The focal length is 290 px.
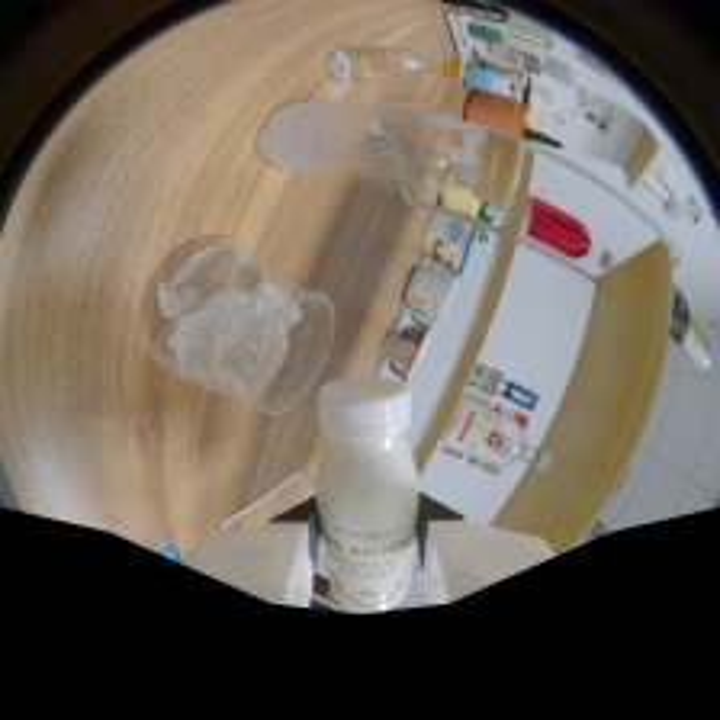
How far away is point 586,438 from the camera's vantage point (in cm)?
20.9

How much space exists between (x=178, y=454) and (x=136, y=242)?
0.155 metres

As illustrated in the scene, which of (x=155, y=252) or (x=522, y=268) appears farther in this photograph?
(x=522, y=268)

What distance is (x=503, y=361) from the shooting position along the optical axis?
1824mm

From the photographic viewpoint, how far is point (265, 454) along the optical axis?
1.024 feet

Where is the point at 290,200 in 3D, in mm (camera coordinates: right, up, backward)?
(-51, 118, -178)

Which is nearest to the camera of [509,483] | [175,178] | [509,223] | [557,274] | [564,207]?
[175,178]

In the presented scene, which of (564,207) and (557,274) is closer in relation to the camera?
(564,207)

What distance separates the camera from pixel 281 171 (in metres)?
0.153

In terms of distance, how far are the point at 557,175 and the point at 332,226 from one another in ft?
4.124

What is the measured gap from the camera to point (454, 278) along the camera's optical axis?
0.552 m

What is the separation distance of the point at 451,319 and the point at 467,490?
4.312 feet

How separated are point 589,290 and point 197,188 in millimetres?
2414

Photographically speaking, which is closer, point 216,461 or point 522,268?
point 216,461

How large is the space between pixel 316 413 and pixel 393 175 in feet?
1.151

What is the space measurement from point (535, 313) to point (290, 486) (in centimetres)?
198.1

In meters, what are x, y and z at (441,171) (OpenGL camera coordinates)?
(0.036, 0.083, -0.098)

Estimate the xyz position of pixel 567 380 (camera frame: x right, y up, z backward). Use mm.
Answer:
(1537, -141, -1665)

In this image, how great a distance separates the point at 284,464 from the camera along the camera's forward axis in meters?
0.377

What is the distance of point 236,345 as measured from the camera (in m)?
0.108

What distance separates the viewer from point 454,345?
1931 millimetres

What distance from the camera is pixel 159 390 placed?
0.141 metres

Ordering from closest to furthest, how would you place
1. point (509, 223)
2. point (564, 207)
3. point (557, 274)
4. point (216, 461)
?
point (509, 223)
point (216, 461)
point (564, 207)
point (557, 274)
